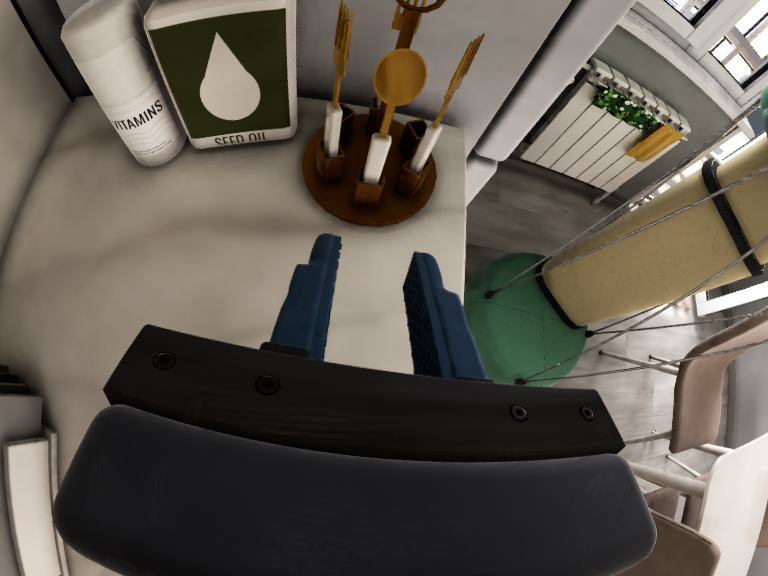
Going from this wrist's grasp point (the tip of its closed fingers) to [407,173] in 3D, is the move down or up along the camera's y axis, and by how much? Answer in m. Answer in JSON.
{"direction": "up", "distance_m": 0.097}

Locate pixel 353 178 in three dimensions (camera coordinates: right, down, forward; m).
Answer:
(-0.032, -0.115, 0.347)

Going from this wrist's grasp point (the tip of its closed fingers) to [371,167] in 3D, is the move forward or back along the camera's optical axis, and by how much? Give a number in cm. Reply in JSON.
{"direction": "forward", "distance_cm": 12.6}

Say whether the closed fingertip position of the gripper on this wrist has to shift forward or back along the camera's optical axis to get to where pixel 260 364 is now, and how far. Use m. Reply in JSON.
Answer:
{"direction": "back", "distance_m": 0.092}

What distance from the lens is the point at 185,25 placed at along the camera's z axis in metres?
0.17

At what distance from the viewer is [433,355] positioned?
0.324ft

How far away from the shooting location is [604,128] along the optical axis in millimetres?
1036

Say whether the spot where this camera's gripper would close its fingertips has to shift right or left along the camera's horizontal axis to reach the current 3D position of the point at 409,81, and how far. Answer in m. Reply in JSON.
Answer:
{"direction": "right", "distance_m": 0.021}

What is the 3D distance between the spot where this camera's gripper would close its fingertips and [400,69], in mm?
127

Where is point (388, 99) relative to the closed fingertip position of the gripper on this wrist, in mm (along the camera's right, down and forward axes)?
(8, -113, 51)

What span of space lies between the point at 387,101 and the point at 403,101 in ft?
0.04

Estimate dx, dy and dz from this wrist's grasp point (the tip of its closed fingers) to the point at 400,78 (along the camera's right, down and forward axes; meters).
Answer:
(0.015, -0.121, 0.036)

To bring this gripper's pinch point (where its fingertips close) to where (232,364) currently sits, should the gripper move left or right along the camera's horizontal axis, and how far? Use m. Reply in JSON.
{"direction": "left", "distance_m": 0.024}

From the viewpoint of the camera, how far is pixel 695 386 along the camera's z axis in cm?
92.2

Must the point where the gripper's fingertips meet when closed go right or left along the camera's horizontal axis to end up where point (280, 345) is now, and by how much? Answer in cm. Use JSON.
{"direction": "left", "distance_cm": 2.0}

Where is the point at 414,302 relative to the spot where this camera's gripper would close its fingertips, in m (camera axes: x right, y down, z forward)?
(0.016, 0.017, -0.020)

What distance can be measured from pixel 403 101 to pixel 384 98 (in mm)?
13

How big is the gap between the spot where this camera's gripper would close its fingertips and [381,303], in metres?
0.18

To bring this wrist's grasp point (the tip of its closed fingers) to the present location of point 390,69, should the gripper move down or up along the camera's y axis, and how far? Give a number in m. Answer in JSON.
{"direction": "up", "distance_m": 0.123}

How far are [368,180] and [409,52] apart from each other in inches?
5.63
